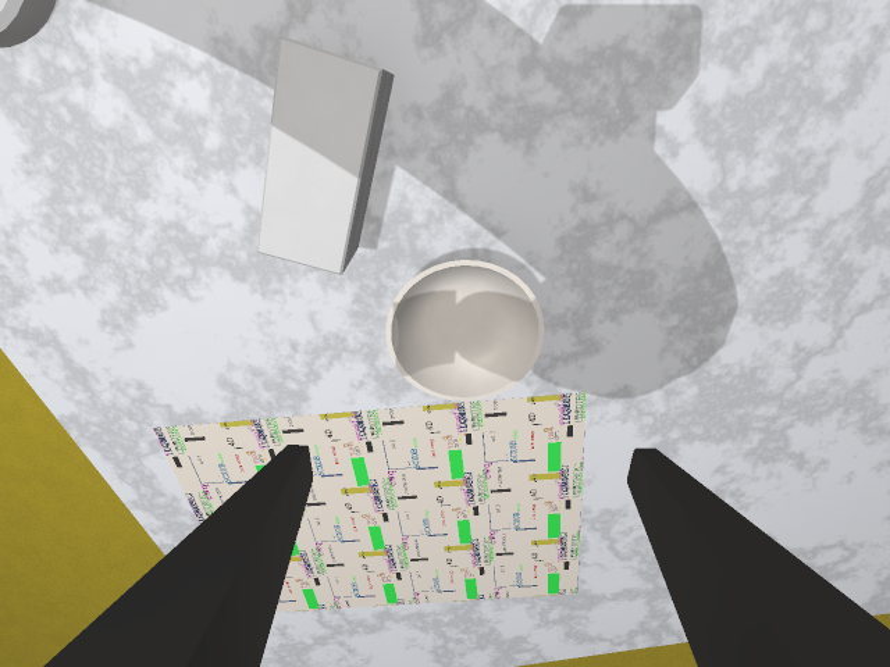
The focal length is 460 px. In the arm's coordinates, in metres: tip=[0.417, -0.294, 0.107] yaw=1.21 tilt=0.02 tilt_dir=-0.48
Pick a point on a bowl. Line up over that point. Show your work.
Bowl: pixel (465, 330)
Going straight down, the gripper lands at: (460, 310)
Offset right in the picture ≈ 0.003 m
Offset up in the picture ≈ -0.013 m
Picture right, in the arm's axes = (cos(yaw), sin(yaw)) = (cos(1.21), sin(1.21)) = (0.353, 0.936)
Picture up, in the arm's axes = (-sin(yaw), cos(yaw)) = (-0.936, 0.353)
Move = offset right × picture right + offset up × picture up = 0.003 × (0.353, 0.936) + (-0.013) × (-0.936, 0.353) = (0.013, -0.002) m
Goal = tip + move = (0.417, -0.294) + (0.013, -0.002) = (0.430, -0.296) m
Length of the move = √(0.013² + (-0.002)²) = 0.013 m
Lined up already (within 0.02 m)? 0.013 < 0.02, so yes
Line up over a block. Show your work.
Block: pixel (320, 154)
Going straight down, the gripper lands at: (460, 310)
Offset right in the picture ≈ -0.062 m
Offset up in the picture ≈ 0.091 m
Picture right, in the arm's axes = (cos(yaw), sin(yaw)) = (cos(1.21), sin(1.21)) = (0.353, 0.936)
Picture up, in the arm's axes = (-sin(yaw), cos(yaw)) = (-0.936, 0.353)
Move = offset right × picture right + offset up × picture up = -0.062 × (0.353, 0.936) + 0.091 × (-0.936, 0.353) = (-0.107, -0.026) m
Goal = tip + move = (0.417, -0.294) + (-0.107, -0.026) = (0.310, -0.320) m
Length of the move = √((-0.107)² + (-0.026)²) = 0.110 m
Lined up already (within 0.02 m)? 0.110 ≥ 0.02, so no
